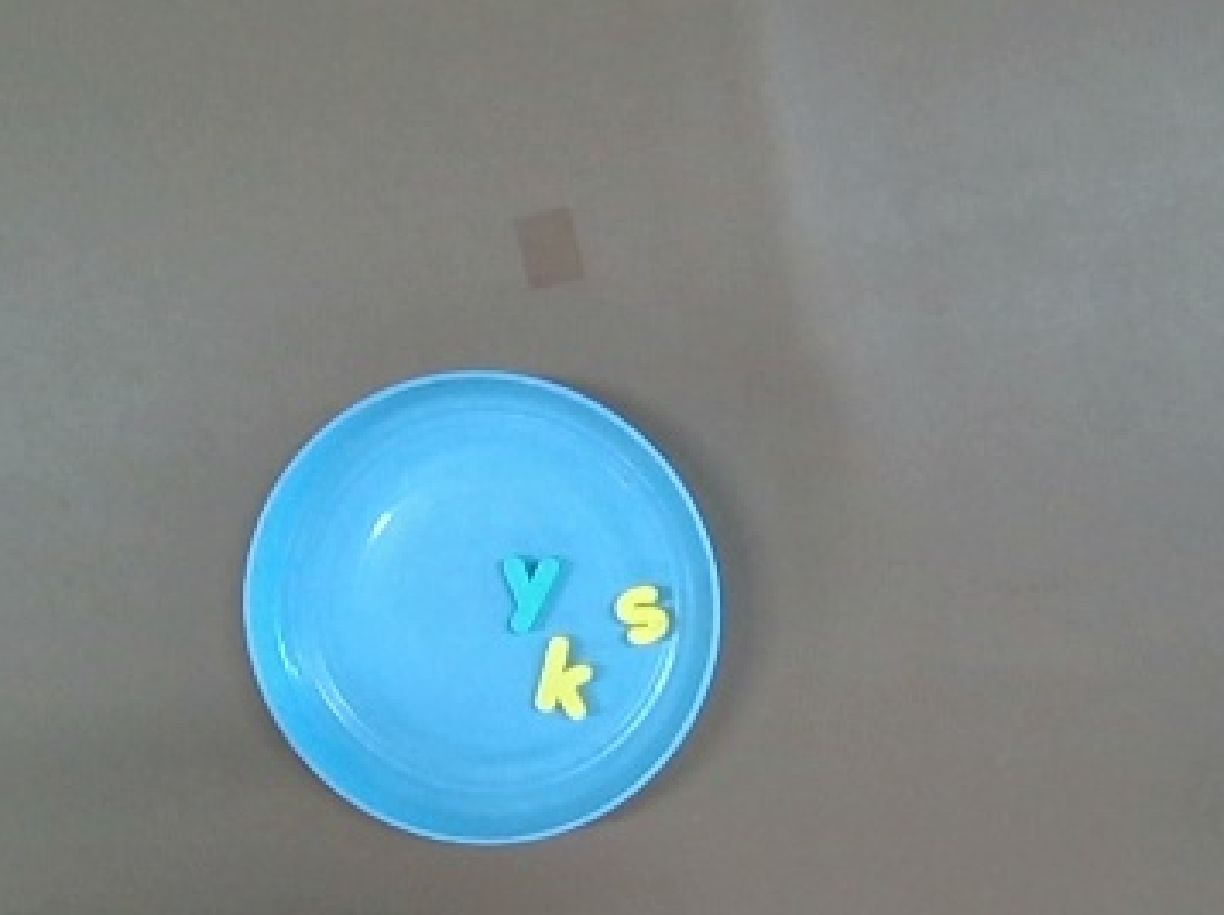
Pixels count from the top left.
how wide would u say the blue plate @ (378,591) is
19.7 centimeters
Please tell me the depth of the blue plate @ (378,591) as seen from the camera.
56.7 centimeters
